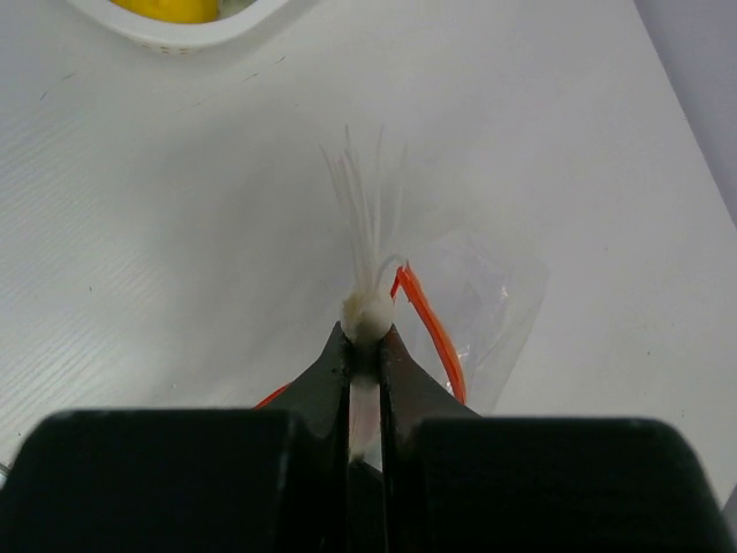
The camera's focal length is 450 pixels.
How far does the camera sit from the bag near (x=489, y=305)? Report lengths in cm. 42.5
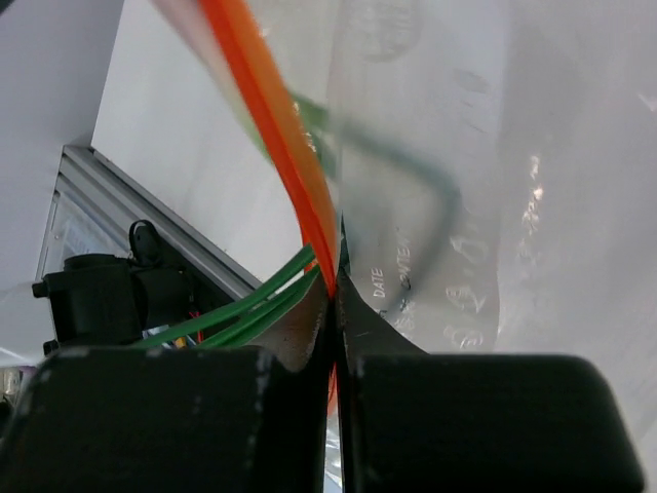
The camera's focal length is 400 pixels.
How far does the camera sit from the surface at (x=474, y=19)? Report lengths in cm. 28.8
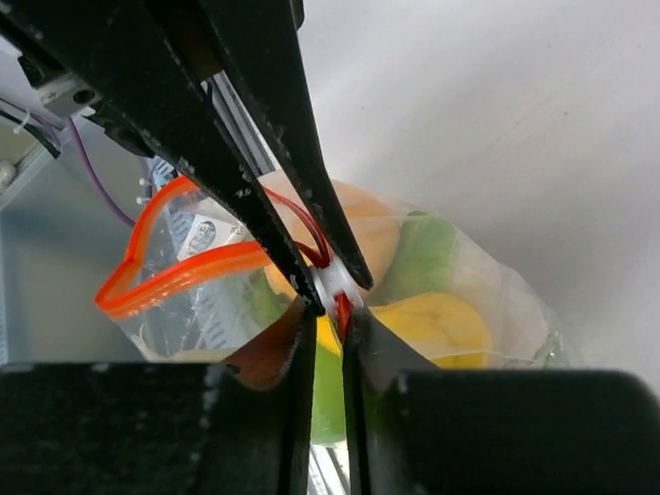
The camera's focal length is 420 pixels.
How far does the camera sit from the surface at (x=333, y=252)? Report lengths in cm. 13.7
